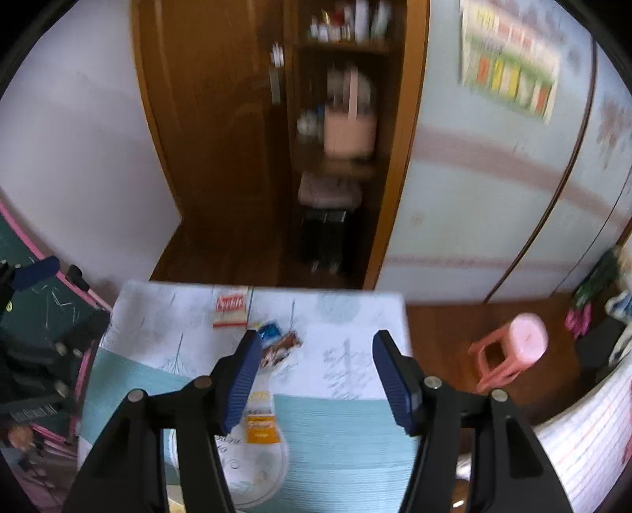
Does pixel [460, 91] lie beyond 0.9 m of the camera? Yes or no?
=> No
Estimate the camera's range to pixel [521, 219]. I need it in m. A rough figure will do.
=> 0.72 m
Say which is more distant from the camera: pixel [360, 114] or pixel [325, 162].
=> Pixel [325, 162]
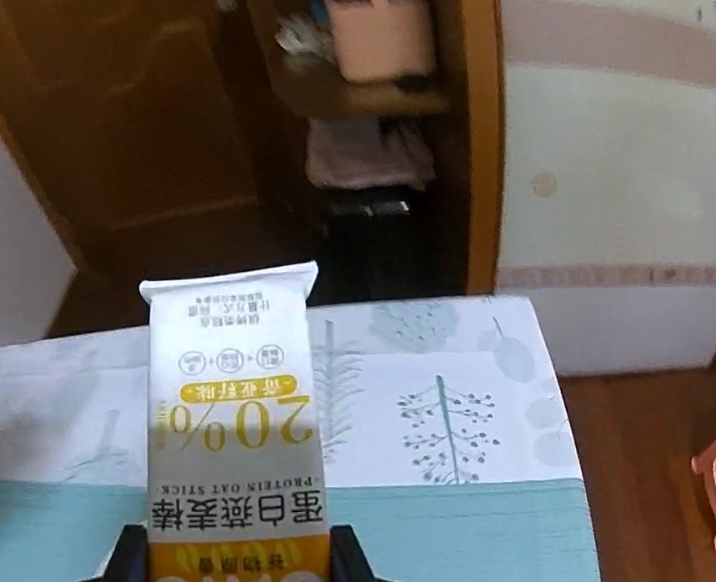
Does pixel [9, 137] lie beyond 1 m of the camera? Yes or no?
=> Yes
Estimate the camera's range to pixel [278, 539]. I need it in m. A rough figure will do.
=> 0.10 m
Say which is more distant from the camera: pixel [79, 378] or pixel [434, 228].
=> Pixel [434, 228]
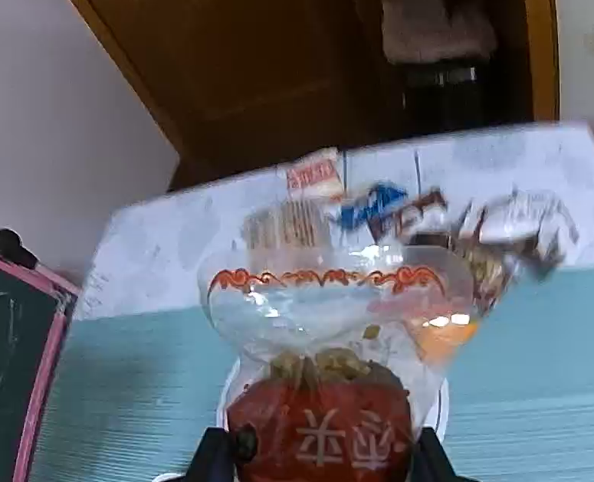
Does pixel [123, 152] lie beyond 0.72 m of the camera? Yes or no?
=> Yes
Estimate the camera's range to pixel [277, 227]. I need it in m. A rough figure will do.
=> 0.46 m
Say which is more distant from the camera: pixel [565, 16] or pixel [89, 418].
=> Pixel [565, 16]
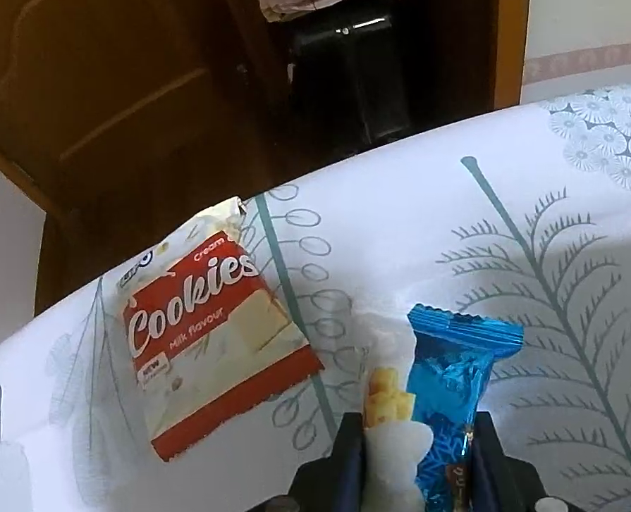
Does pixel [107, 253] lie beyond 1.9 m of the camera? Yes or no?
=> No
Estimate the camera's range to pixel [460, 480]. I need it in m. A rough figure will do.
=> 0.09 m
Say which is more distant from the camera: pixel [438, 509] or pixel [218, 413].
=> Pixel [218, 413]
